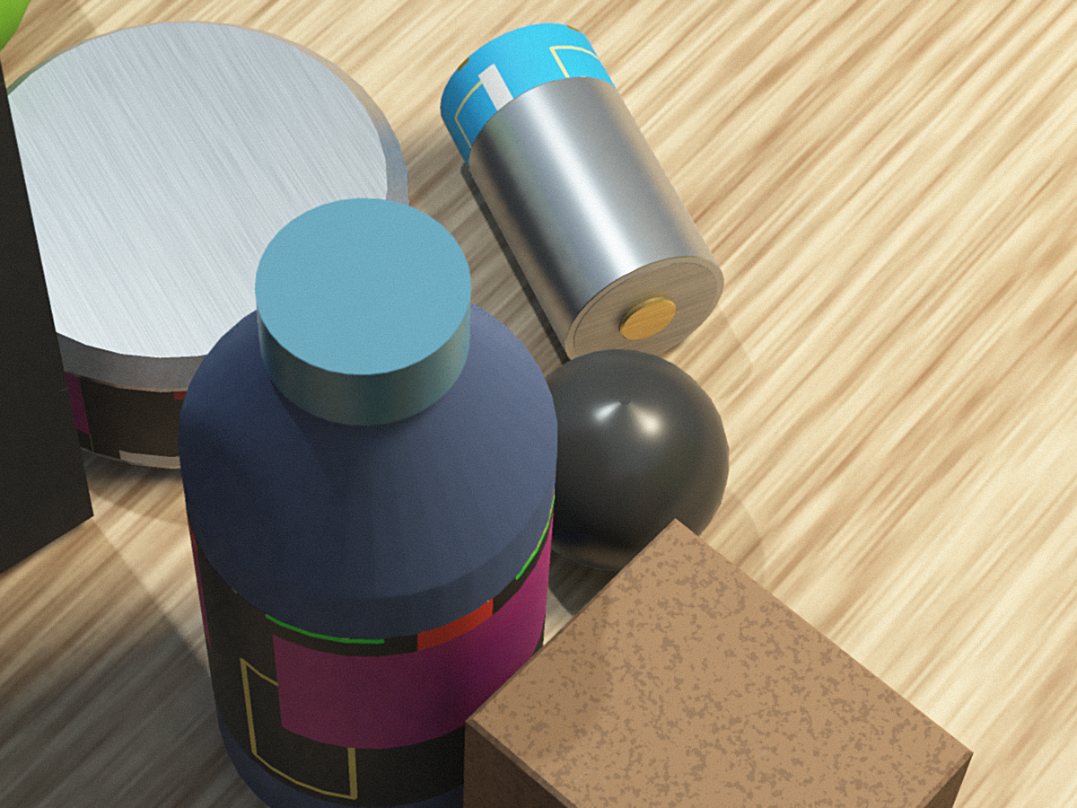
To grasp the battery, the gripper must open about 3.3 centimetres.
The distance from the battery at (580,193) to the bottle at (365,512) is 13.3 centimetres.
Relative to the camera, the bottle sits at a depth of 38.9 centimetres.
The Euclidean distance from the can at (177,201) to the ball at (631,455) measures 9.8 centimetres.
